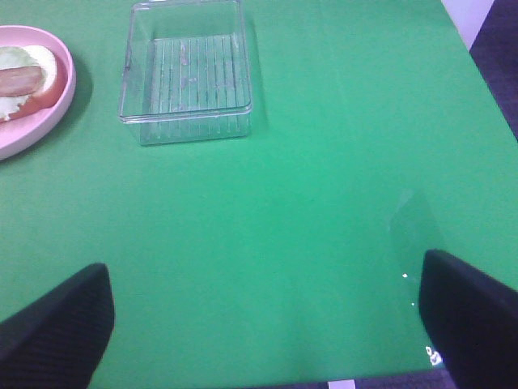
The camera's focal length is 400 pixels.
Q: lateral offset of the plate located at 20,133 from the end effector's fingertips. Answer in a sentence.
Relative to the jaws, the side-to-side position of the plate located at 20,133 is 0.246 metres left.
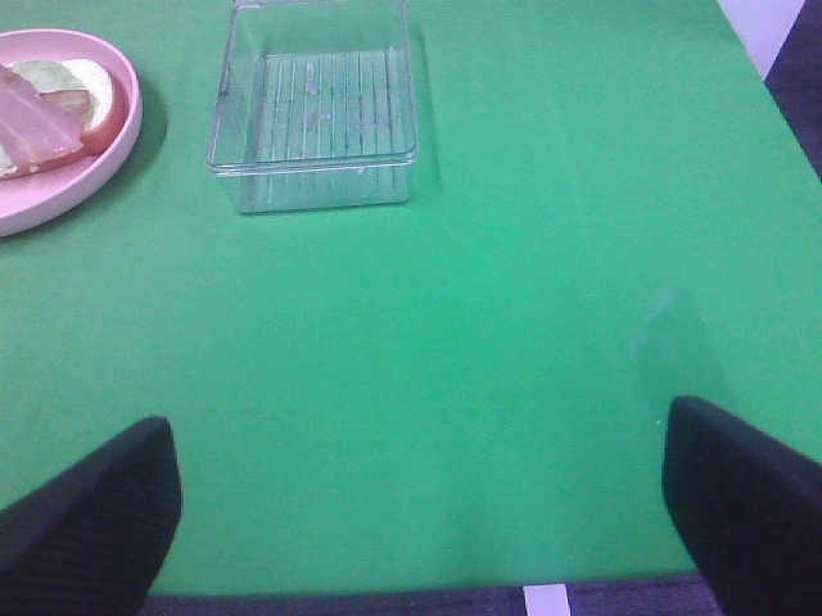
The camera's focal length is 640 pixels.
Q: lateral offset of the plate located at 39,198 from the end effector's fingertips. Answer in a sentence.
Relative to the jaws, the side-to-side position of the plate located at 39,198 is 0.245 metres left.
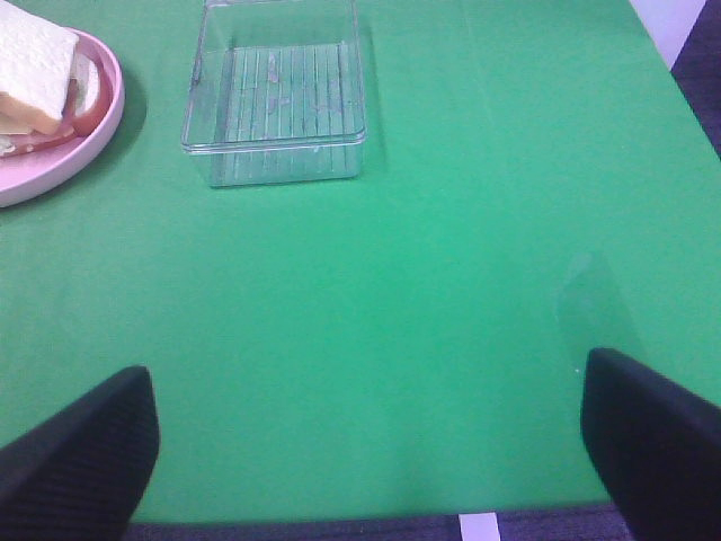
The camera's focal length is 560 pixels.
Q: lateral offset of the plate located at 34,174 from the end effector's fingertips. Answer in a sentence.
Relative to the jaws, the side-to-side position of the plate located at 34,174 is 0.228 metres left.
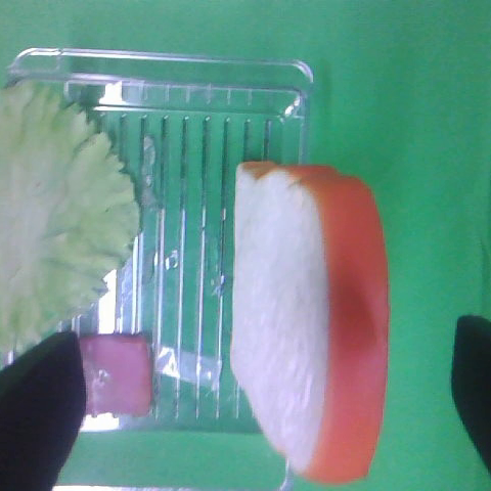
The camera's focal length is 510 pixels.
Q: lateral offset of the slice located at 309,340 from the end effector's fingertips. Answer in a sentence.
Relative to the jaws, the side-to-side position of the slice located at 309,340 is 0.016 metres right.
